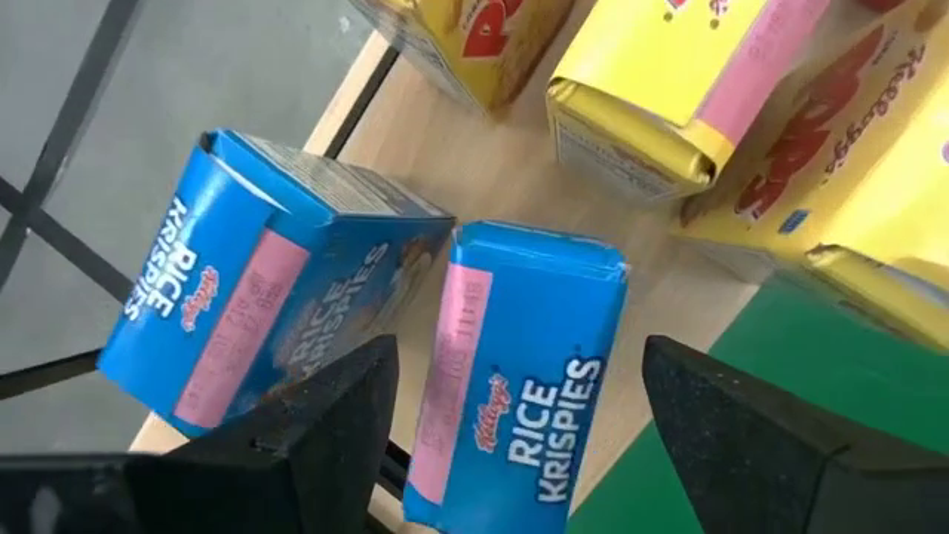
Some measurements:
shift to point the jaws at the small blue cardboard cereal box located at (536, 281) - right by 0.002 meters, up by 0.018 meters
